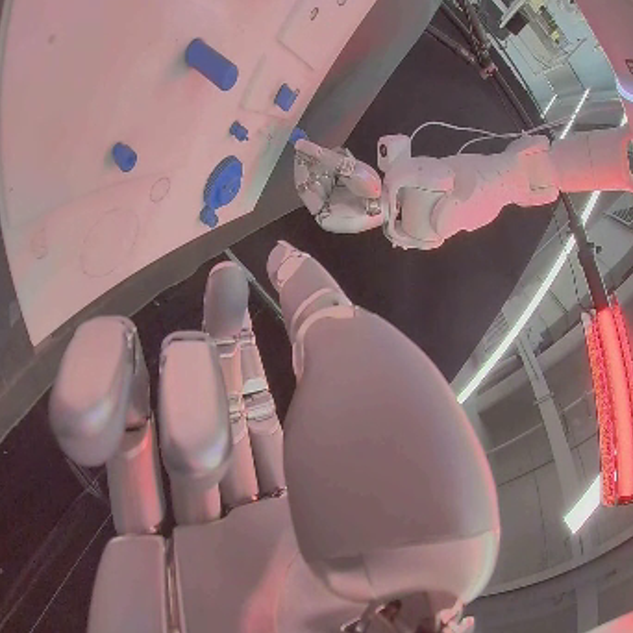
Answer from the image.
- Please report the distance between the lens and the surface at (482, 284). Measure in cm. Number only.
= 109.8
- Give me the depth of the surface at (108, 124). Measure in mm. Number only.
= 101
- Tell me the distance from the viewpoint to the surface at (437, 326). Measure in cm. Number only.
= 116.4
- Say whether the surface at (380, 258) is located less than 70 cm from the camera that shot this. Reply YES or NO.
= NO
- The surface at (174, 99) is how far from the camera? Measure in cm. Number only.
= 13.7
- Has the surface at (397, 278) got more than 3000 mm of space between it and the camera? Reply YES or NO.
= NO
